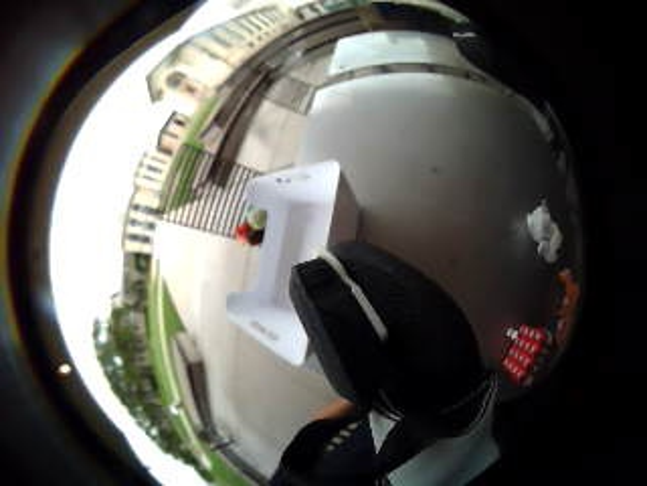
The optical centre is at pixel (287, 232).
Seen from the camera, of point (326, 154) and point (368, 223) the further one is point (326, 154).
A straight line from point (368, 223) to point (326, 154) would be 30cm long.
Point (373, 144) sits 41cm from the camera.
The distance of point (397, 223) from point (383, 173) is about 15cm.
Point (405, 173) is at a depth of 33cm.
